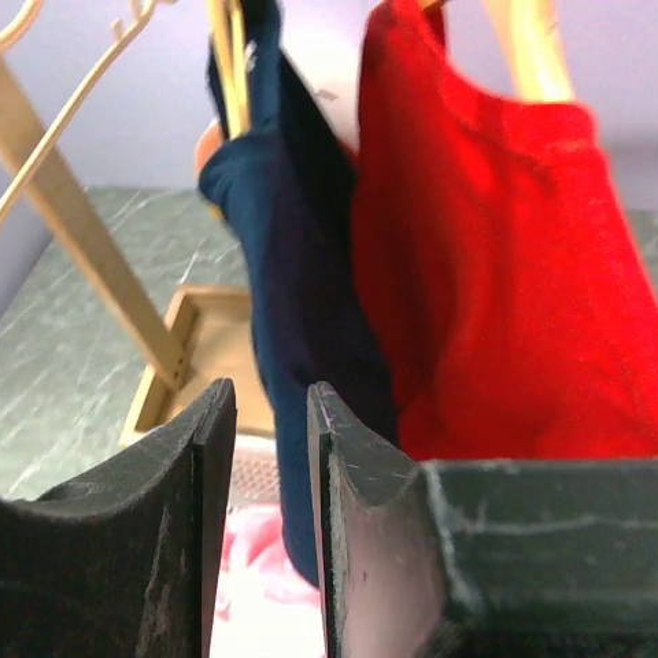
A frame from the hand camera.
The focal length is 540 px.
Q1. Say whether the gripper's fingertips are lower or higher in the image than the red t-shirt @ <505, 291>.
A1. lower

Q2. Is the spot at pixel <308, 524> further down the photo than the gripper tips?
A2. yes

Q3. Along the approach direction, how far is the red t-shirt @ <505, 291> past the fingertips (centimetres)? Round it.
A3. 13

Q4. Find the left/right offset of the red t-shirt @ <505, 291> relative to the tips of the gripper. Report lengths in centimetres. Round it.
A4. right by 12

